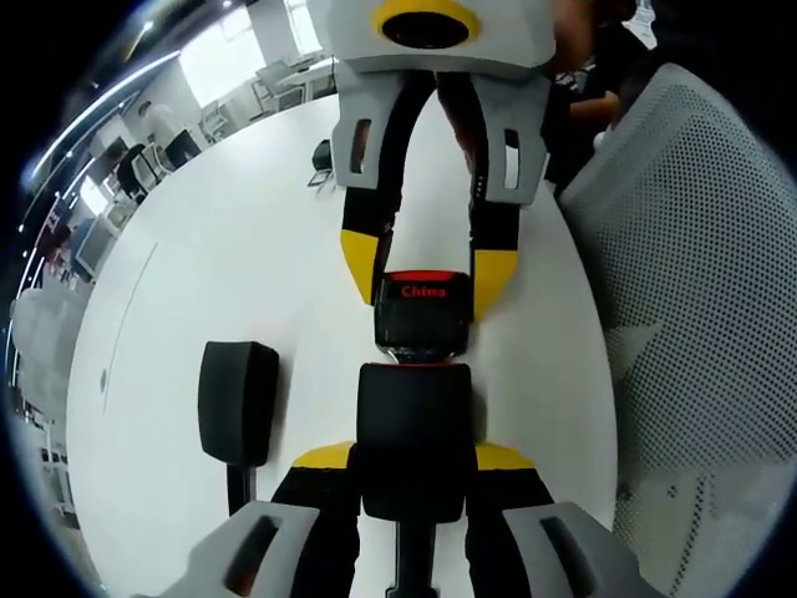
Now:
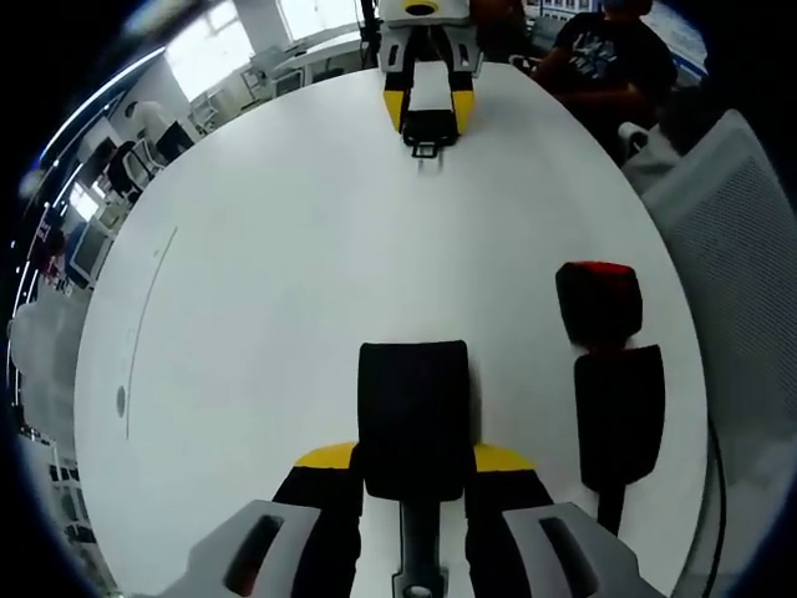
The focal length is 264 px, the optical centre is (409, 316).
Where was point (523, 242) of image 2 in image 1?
hidden
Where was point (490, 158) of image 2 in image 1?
hidden
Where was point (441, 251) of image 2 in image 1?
[299, 260]
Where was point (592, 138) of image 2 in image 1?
hidden
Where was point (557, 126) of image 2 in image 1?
hidden
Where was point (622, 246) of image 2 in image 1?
hidden
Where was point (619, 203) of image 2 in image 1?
hidden
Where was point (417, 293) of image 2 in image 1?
[271, 295]
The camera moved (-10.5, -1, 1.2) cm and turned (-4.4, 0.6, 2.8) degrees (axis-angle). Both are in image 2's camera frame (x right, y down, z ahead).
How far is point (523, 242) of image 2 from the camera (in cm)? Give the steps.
Same point in image 1: hidden, so can't triangulate
Estimated depth ≈ 15.9 cm
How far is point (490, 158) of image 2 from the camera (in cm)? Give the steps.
Same point in image 1: hidden, so can't triangulate
Estimated depth ≈ 19.3 cm
